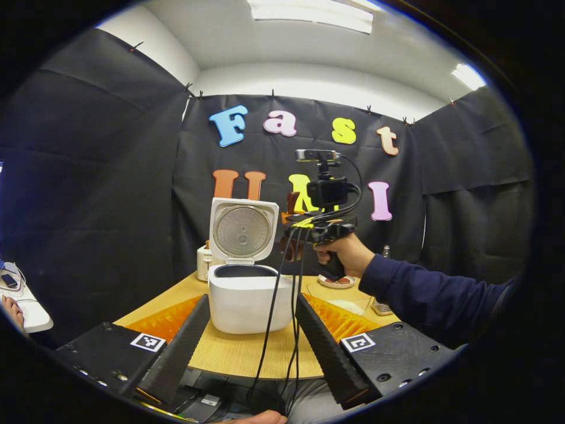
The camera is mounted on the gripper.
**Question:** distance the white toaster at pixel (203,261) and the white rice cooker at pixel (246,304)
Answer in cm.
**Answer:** 40.9 cm

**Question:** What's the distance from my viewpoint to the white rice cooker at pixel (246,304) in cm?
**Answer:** 34.8 cm

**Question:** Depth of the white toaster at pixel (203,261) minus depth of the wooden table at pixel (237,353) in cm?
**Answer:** 39.5 cm

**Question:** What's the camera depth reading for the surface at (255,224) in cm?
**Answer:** 61.1 cm

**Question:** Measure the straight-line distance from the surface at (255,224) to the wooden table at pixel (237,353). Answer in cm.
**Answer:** 44.4 cm

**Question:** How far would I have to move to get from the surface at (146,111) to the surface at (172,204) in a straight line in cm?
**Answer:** 63.9 cm

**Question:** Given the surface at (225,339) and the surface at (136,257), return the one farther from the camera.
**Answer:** the surface at (136,257)

